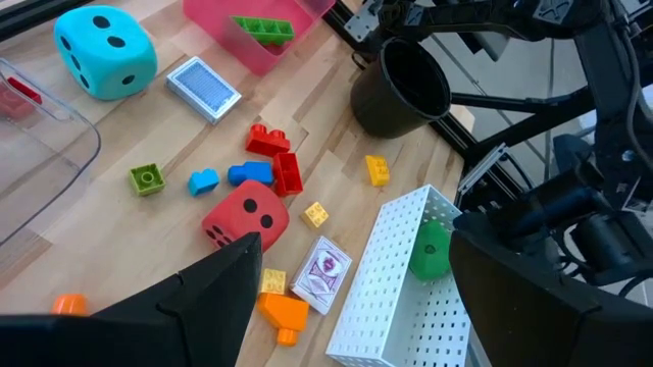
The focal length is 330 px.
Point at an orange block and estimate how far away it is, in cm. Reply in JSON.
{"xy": [284, 310], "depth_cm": 43.1}
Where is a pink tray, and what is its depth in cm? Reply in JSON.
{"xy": [205, 16], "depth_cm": 52.5}
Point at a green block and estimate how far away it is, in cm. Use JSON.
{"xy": [148, 182], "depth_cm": 40.3}
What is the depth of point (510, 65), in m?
3.407
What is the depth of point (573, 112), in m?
0.642
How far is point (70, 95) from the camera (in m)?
0.409
